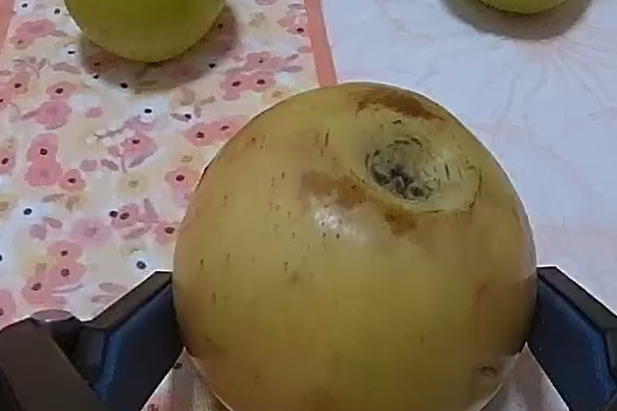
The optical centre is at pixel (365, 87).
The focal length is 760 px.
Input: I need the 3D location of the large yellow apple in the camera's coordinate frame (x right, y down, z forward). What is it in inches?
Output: [0.0, 0.8, 4.4]
